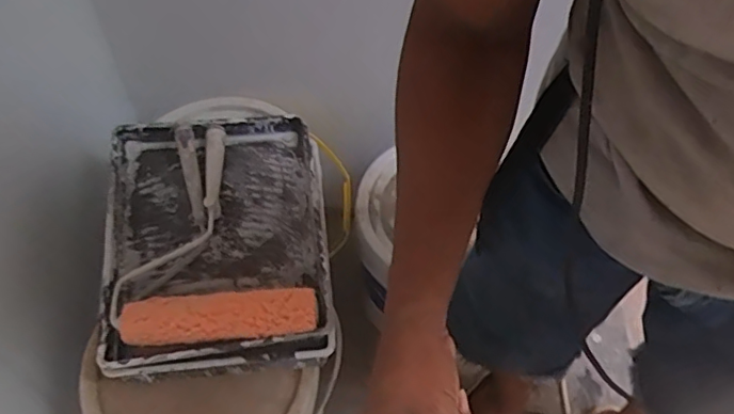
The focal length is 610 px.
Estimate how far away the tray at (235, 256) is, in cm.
82.9
